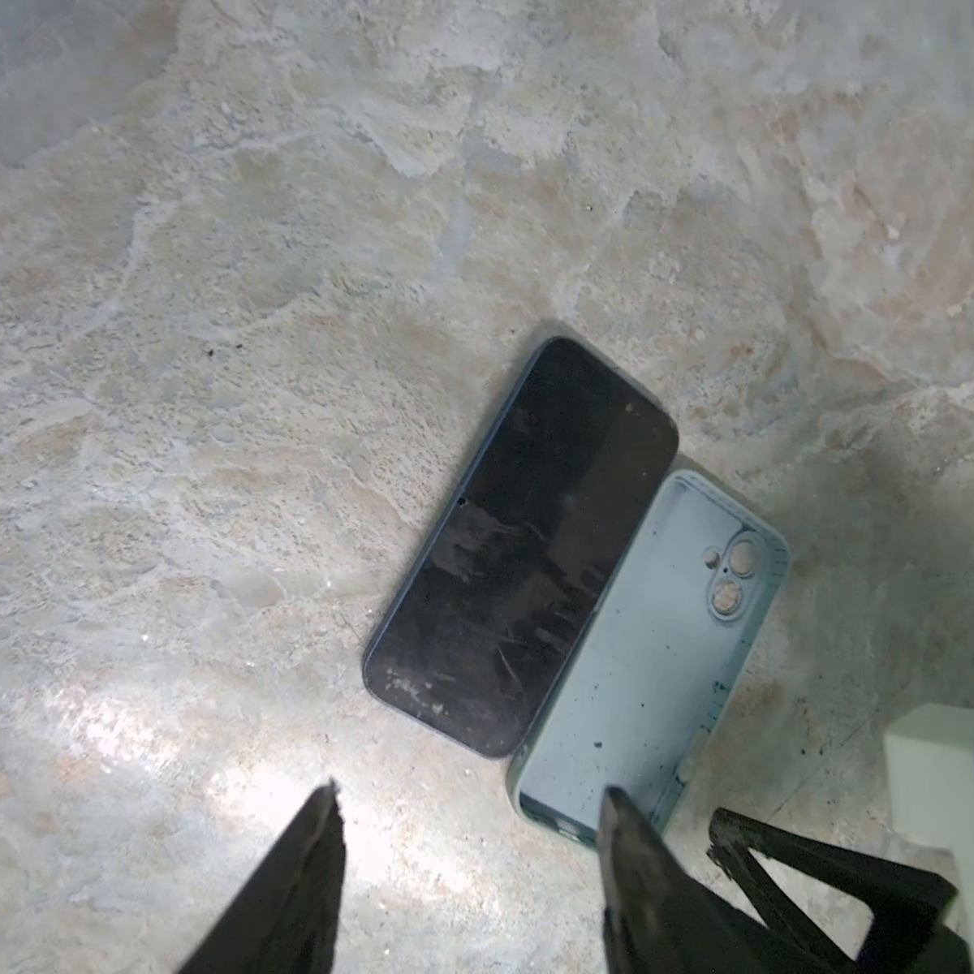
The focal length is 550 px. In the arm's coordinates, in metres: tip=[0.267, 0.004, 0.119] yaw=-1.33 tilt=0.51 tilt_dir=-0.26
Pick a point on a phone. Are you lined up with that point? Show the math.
Phone: pixel (532, 532)
Going straight down, the gripper lands at: (381, 645)
Offset right in the picture ≈ 0.058 m
Offset up in the picture ≈ 0.036 m
Picture right, in the arm's axes = (cos(yaw), sin(yaw)) = (cos(-1.33), sin(-1.33)) = (0.238, -0.971)
Picture up, in the arm's axes = (-sin(yaw), cos(yaw)) = (0.971, 0.238)
Move = offset right × picture right + offset up × picture up = 0.058 × (0.238, -0.971) + 0.036 × (0.971, 0.238) = (0.049, -0.048) m
Goal = tip + move = (0.267, 0.004) + (0.049, -0.048) = (0.316, -0.044) m
Length of the move = √(0.049² + (-0.048)²) = 0.069 m
Lined up (within 0.02 m)? 0.069 ≥ 0.02, so no
